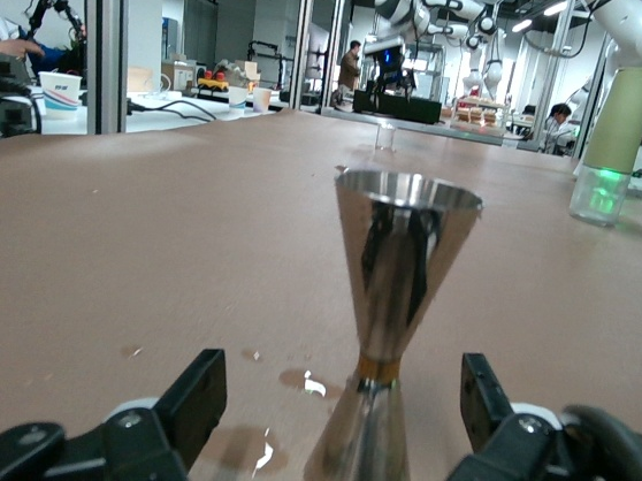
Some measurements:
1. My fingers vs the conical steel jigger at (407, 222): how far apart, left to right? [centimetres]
2.0 cm right.
